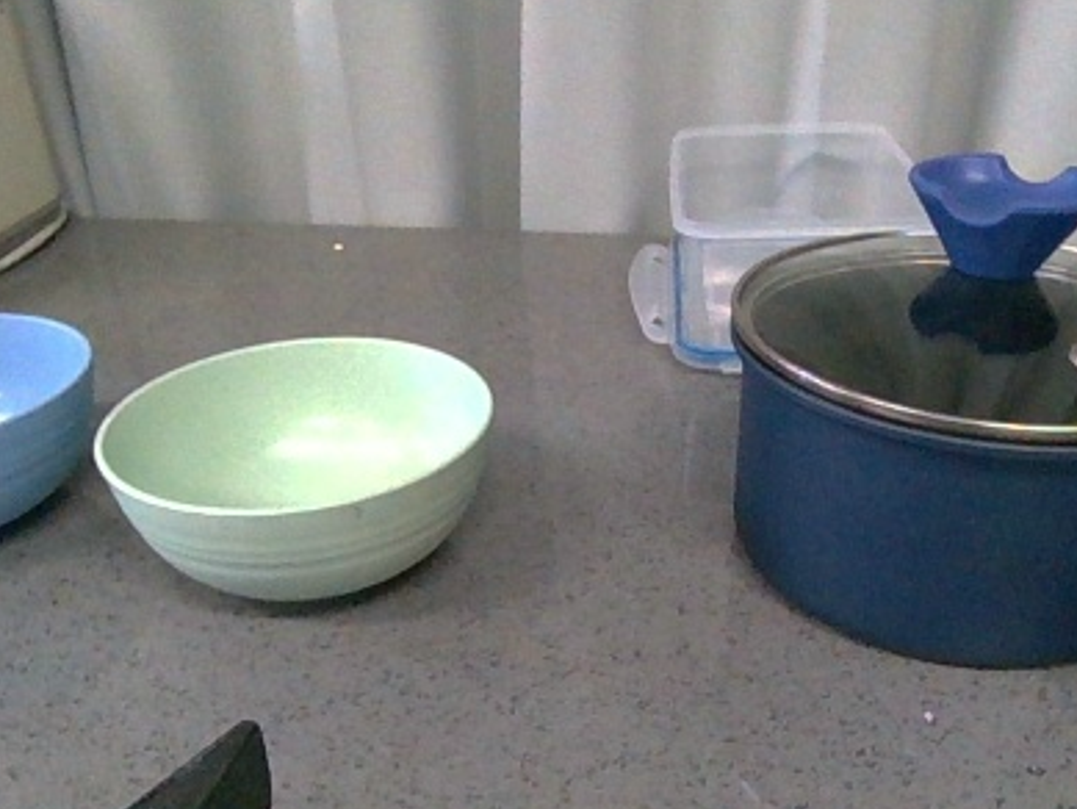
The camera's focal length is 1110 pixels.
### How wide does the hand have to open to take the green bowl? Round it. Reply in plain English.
The green bowl is roughly 12 centimetres across.

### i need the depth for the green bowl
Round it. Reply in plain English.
From the lens, the green bowl is about 43 centimetres away.

